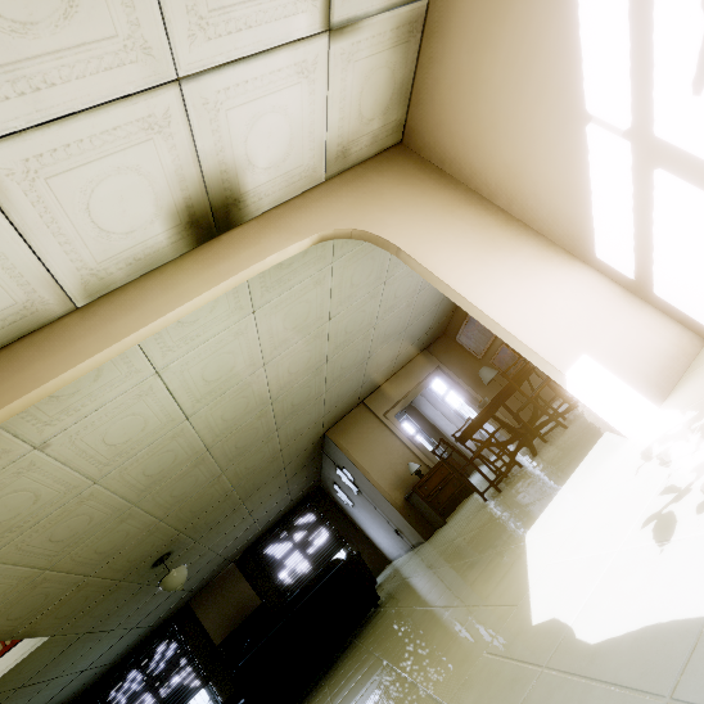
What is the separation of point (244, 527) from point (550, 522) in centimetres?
800

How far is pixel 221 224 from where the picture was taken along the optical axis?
9.32 feet

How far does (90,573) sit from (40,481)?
2595 mm

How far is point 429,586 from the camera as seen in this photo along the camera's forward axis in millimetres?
3836

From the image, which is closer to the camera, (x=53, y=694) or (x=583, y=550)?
(x=583, y=550)

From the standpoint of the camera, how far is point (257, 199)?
2.93 metres

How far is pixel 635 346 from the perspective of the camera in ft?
8.77

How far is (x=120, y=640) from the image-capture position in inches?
313

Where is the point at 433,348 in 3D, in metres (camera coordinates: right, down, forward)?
(1.91, -0.06, 9.74)

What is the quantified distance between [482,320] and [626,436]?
1071mm

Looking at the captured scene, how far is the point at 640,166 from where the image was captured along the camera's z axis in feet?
8.17

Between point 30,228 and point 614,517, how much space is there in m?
2.99

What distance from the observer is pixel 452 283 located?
9.31ft

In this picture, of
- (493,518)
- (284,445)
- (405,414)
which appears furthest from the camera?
(405,414)

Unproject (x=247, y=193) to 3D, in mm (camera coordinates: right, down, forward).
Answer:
(-720, -1082, 2826)

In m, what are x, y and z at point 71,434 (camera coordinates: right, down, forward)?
(-2.23, 0.66, 3.19)

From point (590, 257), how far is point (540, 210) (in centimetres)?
50

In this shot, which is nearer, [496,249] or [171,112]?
[171,112]

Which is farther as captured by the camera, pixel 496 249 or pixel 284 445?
pixel 284 445

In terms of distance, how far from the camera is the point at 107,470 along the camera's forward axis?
152 inches

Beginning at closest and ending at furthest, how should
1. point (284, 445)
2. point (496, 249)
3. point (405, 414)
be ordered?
1. point (496, 249)
2. point (284, 445)
3. point (405, 414)

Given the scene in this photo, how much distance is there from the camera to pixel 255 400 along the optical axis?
5115 mm

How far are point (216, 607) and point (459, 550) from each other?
8404 mm
